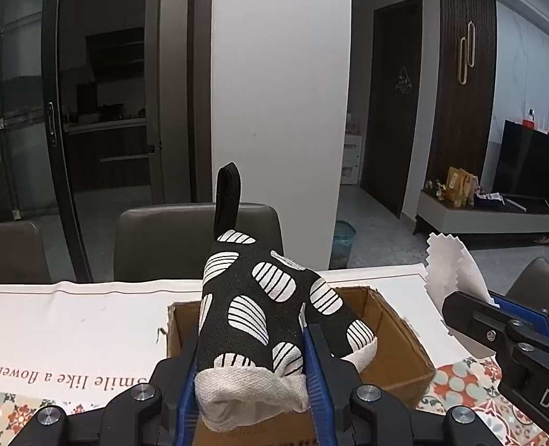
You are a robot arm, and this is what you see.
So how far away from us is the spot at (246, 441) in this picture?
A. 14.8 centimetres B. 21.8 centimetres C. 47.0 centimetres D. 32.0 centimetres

B

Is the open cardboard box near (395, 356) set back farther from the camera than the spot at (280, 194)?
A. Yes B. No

B

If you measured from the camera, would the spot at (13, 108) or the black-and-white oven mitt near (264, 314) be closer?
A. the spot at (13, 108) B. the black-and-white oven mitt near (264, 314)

B

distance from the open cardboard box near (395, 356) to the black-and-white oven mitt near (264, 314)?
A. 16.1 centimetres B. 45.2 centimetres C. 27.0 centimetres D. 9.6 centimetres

C

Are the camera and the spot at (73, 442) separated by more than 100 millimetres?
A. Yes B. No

B

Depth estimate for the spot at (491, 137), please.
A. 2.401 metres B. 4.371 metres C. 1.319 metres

A

